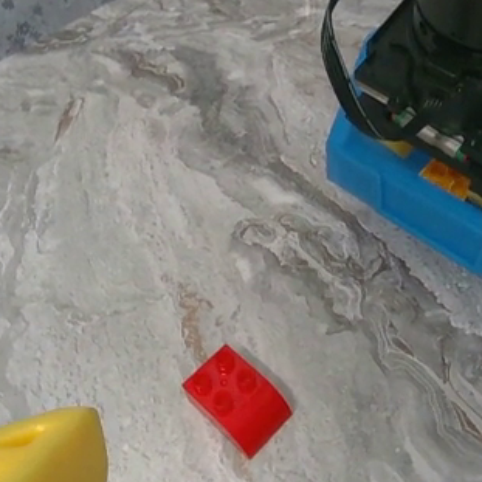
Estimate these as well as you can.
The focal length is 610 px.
The small red square plastic brick at x=225, y=388 less wide than 70 millimetres? Answer yes or no.
Yes
longest dimension the small red square plastic brick at x=225, y=388
Approx. 51 millimetres
What is the depth value of the small red square plastic brick at x=225, y=388?
Approx. 306 millimetres
